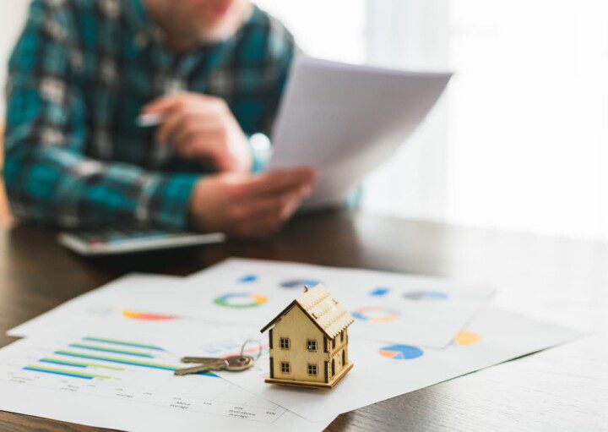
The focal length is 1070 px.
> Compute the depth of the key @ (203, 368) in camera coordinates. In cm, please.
Estimated at 68.8 cm.
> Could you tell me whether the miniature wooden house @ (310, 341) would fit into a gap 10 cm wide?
Yep
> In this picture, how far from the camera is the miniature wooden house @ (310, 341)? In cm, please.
Approximately 64.6 cm.
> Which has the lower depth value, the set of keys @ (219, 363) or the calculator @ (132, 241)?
That would be the set of keys.
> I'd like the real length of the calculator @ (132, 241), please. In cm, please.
My estimate is 15.9 cm.
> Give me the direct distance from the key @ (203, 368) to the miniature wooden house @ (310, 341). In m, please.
It's about 0.083 m.
